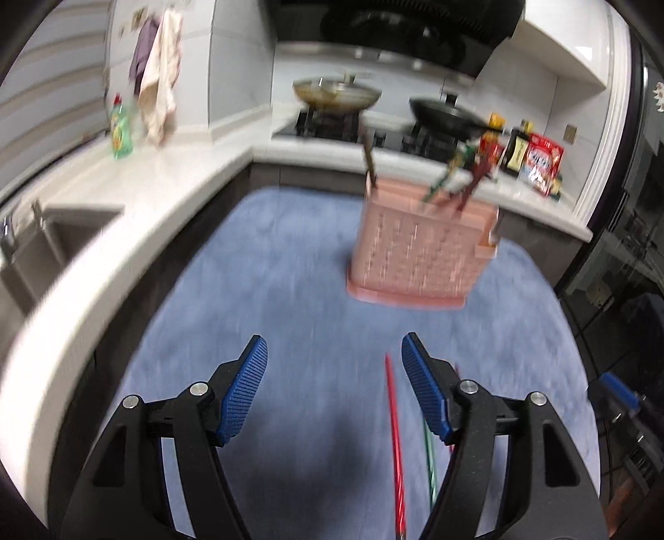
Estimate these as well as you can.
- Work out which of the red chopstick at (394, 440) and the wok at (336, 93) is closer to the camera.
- The red chopstick.
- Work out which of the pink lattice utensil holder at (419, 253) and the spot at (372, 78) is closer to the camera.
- The pink lattice utensil holder at (419, 253).
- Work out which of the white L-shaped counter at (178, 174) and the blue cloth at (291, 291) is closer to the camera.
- The blue cloth.
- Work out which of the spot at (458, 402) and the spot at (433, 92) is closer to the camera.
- The spot at (458, 402).
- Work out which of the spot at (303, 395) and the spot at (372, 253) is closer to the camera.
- The spot at (303, 395).
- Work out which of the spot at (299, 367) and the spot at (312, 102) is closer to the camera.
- The spot at (299, 367).
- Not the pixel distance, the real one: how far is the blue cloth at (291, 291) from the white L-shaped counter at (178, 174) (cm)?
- 38.0 centimeters.
